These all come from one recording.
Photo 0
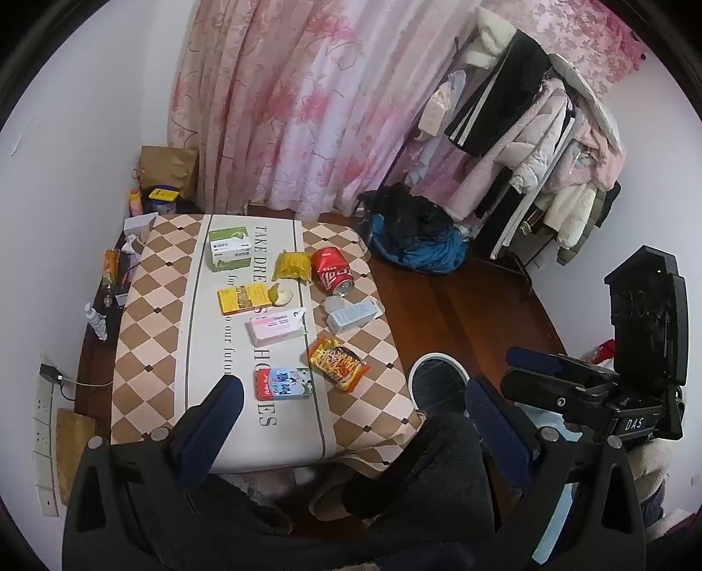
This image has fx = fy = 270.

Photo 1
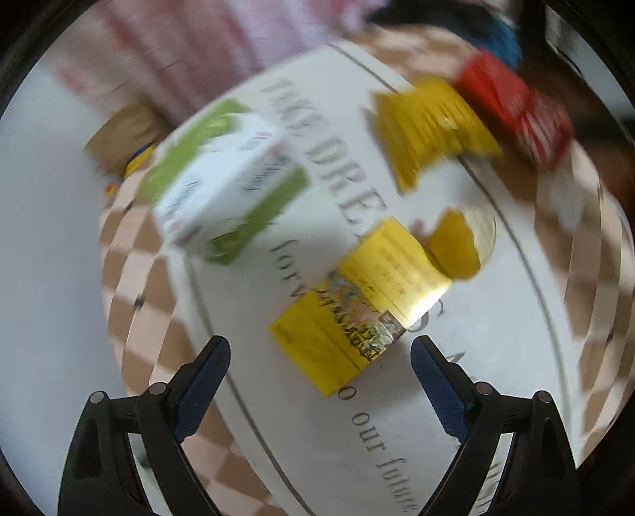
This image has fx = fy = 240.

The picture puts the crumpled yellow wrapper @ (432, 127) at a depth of 104 mm.
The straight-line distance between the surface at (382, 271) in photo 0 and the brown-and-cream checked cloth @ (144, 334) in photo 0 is 1162 mm.
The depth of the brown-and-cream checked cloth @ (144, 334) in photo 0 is 380 mm.
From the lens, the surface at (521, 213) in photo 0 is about 1163 mm away.
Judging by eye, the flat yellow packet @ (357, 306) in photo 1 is 118 mm from the camera.
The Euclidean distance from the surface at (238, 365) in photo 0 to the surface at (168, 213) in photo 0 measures 1008 mm.
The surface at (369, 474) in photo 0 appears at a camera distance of 502 mm.
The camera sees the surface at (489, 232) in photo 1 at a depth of 96 mm.
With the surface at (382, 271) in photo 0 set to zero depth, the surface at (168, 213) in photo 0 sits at -402 mm.
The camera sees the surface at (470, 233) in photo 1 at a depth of 95 mm.
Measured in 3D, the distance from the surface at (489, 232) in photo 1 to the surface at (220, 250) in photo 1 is 146 mm.
